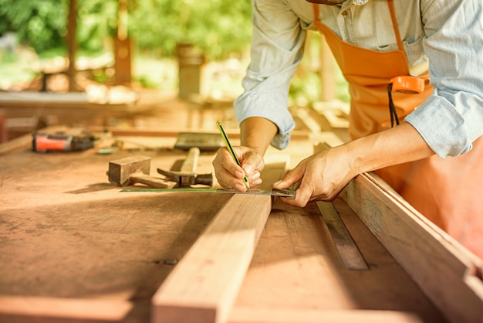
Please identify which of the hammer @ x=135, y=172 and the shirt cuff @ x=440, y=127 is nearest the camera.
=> the shirt cuff
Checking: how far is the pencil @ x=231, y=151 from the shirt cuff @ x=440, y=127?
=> ~0.39 m
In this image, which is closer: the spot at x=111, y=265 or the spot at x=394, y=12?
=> the spot at x=111, y=265
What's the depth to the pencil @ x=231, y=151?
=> ~1.43 m
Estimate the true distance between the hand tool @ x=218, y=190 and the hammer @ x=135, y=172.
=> ~0.24 m
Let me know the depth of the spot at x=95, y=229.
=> ~1.27 m
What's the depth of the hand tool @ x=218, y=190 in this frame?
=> ~1.41 m
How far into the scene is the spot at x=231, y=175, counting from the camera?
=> ~1.43 m
